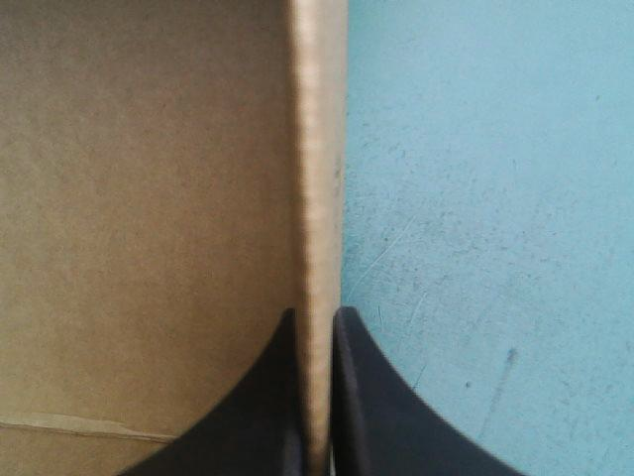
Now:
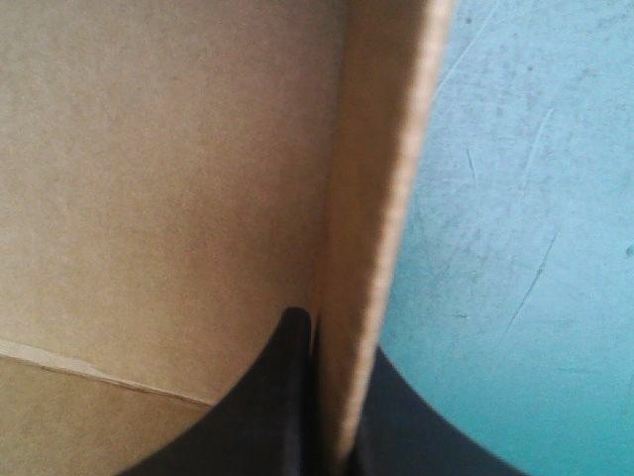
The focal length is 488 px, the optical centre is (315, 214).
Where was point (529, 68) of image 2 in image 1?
[416, 269]
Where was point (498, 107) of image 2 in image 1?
[398, 286]
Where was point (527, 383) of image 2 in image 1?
hidden
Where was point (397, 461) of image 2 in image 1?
on the gripper
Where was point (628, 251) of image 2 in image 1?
[467, 384]
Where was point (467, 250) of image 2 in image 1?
hidden
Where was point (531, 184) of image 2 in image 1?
[413, 333]
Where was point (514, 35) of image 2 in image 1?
[409, 250]
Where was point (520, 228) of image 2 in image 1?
[405, 358]
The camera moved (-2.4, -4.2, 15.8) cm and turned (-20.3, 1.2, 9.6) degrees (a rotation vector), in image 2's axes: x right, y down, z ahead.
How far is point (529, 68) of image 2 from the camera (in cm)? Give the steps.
In image 1: (416, 269)
Lens distortion: small
Corrected for the turn = (416, 269) rotated by (20.3, -1.2, -9.6) degrees = (401, 77)
Shift in x = 401 - 529 = -128 px
Pixels from centre = 401 - 315 = 86 px
Depth = (focal length * move right - pixels from centre * move ahead) / shift = (488 * (-2.4) - 86 * 15.8) / (-128) = (-1171.2 - 1358.8) / (-128) = -2530 / (-128) = 19.8 cm
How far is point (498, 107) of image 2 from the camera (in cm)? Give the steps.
In image 1: (398, 286)
Lens distortion: small
Corrected for the turn = (398, 286) rotated by (20.3, -1.2, -9.6) degrees = (385, 98)
Shift in x = 385 - 498 = -113 px
Pixels from centre = 385 - 315 = 70 px
Depth = (focal length * move right - pixels from centre * move ahead) / shift = (488 * (-2.4) - 70 * 15.8) / (-113) = (-1171.2 - 1106) / (-113) = -2277.2 / (-113) = 20.2 cm
